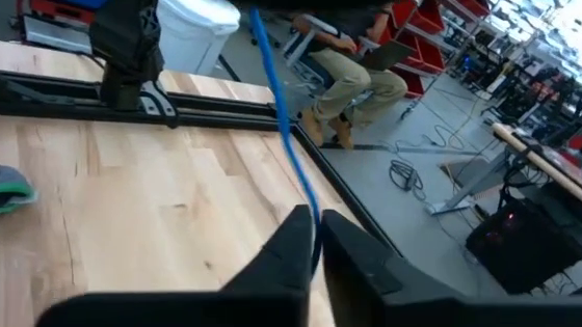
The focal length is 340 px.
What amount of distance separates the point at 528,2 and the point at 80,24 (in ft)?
15.489

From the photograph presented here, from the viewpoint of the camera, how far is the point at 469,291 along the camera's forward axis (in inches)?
80.04

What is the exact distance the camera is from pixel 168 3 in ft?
4.878

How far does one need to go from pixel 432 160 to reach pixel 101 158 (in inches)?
131.82

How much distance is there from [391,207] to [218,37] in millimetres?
1529

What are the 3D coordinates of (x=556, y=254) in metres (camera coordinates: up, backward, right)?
(-0.541, -1.998, 1.570)

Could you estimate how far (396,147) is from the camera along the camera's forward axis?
315.6cm

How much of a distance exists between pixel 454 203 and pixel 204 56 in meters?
2.138

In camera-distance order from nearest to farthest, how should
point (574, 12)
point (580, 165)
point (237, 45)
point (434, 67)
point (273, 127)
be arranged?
1. point (273, 127)
2. point (580, 165)
3. point (237, 45)
4. point (434, 67)
5. point (574, 12)

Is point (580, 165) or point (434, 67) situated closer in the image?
point (580, 165)

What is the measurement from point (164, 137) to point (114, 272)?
0.811 feet

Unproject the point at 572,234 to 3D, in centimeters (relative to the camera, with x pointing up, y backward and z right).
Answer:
(-41.6, -199.0, 165.4)

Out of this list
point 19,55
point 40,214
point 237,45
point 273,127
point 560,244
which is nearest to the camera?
point 40,214

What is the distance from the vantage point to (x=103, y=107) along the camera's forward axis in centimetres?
49.6

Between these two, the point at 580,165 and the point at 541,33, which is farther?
the point at 541,33

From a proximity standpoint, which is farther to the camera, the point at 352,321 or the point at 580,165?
the point at 580,165

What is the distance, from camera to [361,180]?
237.5 cm

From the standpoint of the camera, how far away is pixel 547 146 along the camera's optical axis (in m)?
2.246

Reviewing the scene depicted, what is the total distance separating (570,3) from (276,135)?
471.9cm

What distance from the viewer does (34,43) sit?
1.521 metres

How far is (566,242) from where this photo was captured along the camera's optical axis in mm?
1964

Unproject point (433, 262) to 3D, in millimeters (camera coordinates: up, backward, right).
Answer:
(-607, -2073, 877)

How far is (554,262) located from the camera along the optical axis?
2.007 m
